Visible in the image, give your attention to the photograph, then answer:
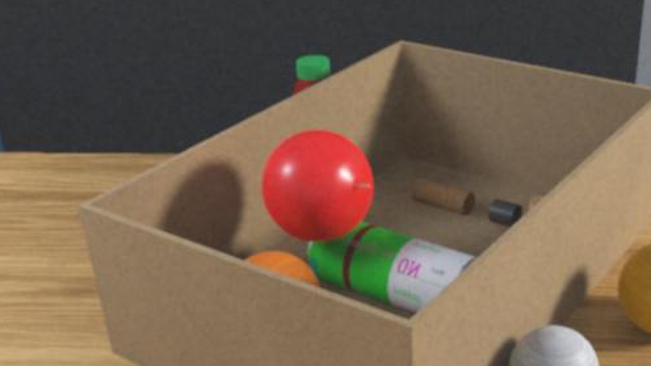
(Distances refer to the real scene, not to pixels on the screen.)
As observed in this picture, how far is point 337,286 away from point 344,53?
22.20 inches

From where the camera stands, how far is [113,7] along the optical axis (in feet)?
4.10

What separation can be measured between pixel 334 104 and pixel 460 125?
13.4 cm

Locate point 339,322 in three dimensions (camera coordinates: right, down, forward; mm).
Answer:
(8, 76, 505)

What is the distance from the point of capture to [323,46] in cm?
122.9

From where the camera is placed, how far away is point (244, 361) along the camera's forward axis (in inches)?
22.70

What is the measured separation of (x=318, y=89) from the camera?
0.79 m

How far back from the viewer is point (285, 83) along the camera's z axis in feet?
4.14

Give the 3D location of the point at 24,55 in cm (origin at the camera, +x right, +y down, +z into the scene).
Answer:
(-40.4, -17.0, 130.1)

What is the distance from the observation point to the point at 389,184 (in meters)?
0.88

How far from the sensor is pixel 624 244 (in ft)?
2.42

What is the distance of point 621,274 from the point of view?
2.100 feet

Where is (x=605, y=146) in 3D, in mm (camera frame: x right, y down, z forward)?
(199, -27, 648)

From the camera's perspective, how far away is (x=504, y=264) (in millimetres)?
549
